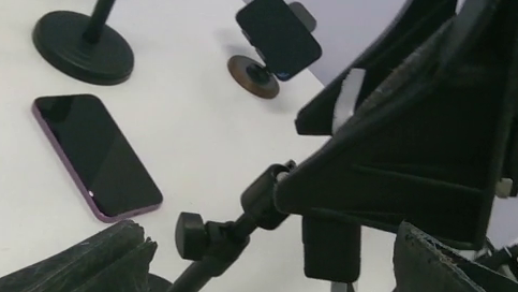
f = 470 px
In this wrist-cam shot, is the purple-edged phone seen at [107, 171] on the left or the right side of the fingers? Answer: Left
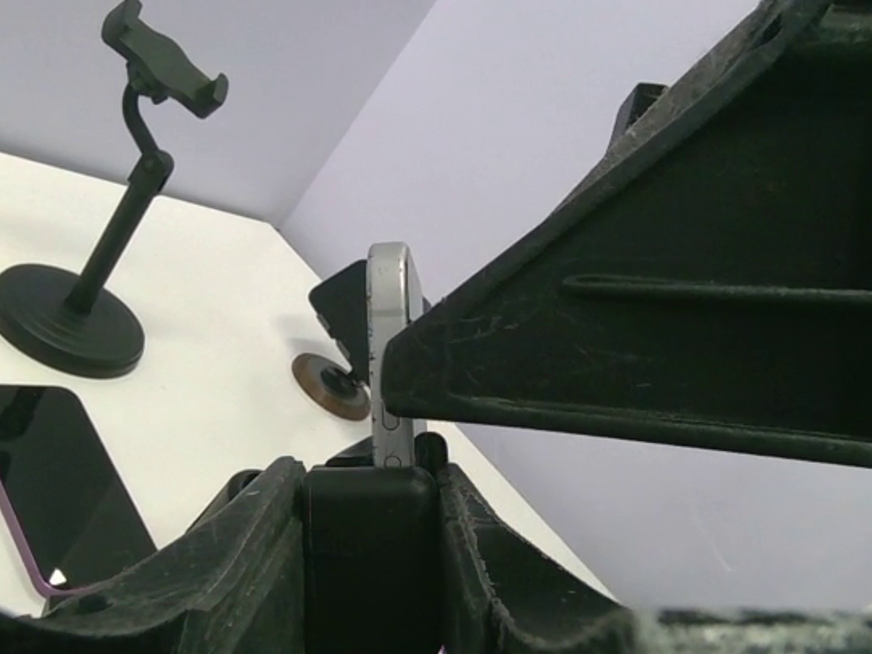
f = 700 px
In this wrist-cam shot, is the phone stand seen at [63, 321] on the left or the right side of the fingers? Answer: Left
